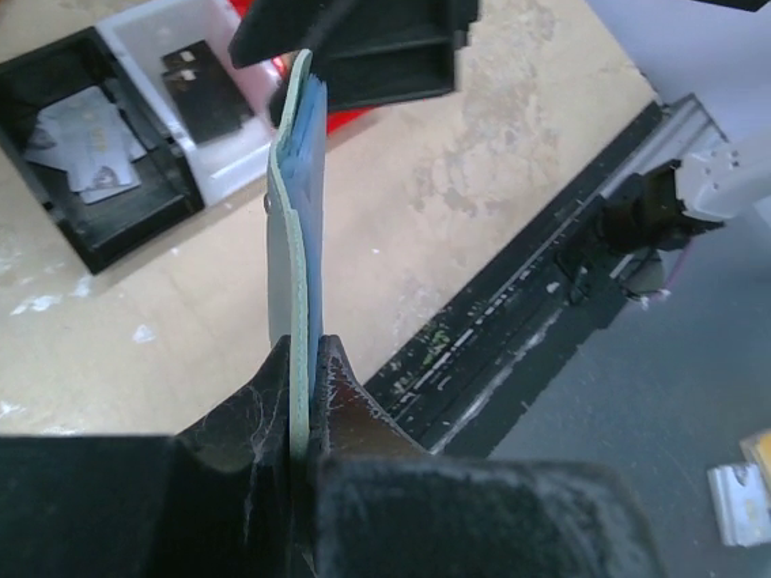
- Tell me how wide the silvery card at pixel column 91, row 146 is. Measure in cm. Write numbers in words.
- five centimetres
